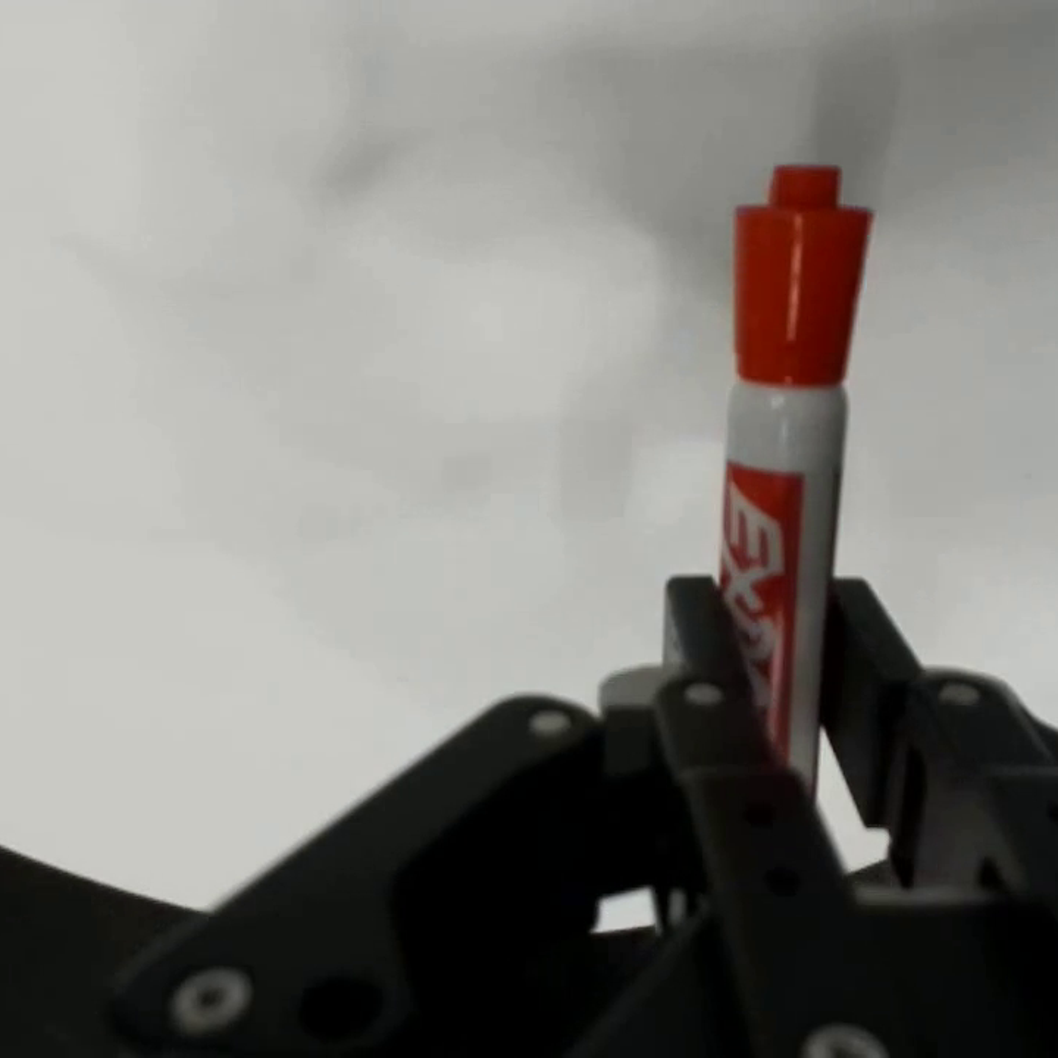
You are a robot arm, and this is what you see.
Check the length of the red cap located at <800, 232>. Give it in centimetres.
Around 3.0 centimetres
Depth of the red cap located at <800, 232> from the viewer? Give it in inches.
Around 5.6 inches
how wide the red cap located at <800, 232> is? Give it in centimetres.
Around 1.7 centimetres
